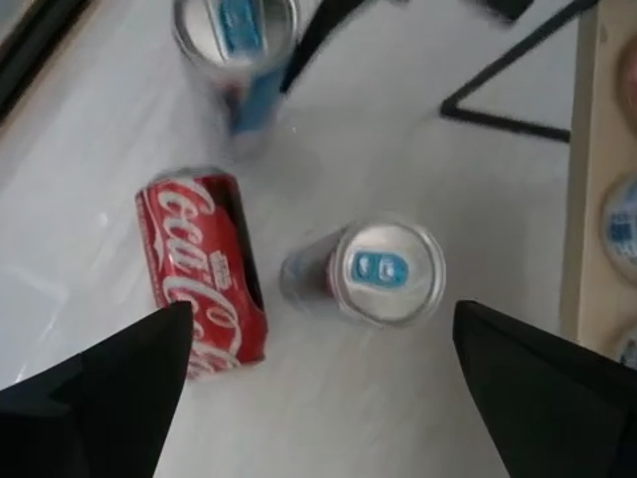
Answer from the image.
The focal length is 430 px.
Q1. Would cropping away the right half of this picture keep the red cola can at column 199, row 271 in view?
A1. yes

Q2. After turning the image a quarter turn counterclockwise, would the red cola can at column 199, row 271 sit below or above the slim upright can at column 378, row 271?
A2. below

